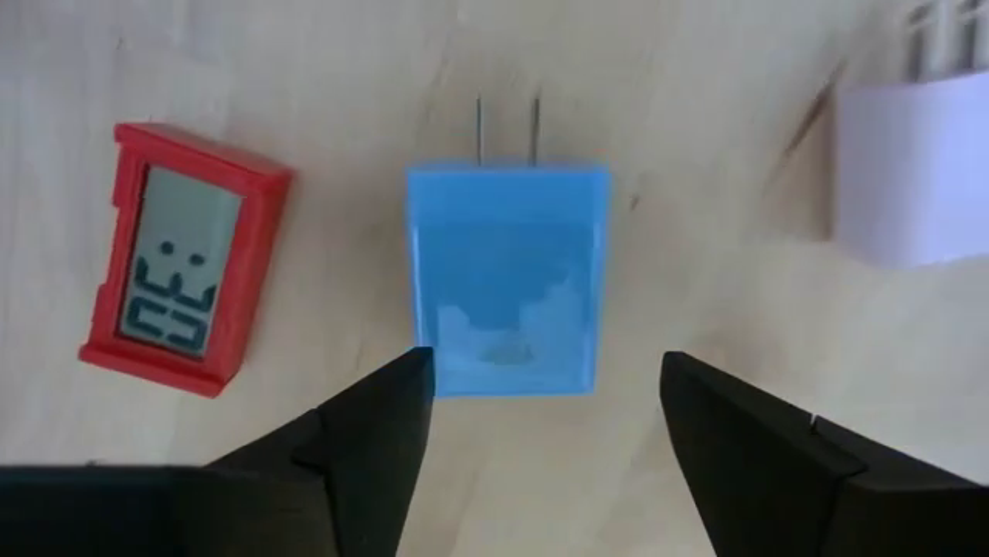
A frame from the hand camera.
On the wrist camera, does the arm need to shift up or down to be pointed dead at the red block at column 183, row 259?
Answer:
up
Ignoring left-right and up-down, how far ahead of the fingers along the gripper's pointing direction is the lilac block at column 915, row 177? In inches, please.
Answer:
0.8
Shift the hand to face the light blue plug block at column 507, row 279: how much over and up or down? In inches, please. Count left and down as positive.
Answer:
0.3, -0.7
What is the two-direction offset between the gripper axis and the lilac block at column 915, row 177? In inches, please. Count left and down as positive.
Answer:
-3.4, -1.5
Quick check: fingertips to the light blue plug block at column 507, row 279, along the approach axis, how far? In inches, please.
Answer:
0.4
If you want to line up with the red block at column 183, row 259, is it a left or a right move?
Answer:
left
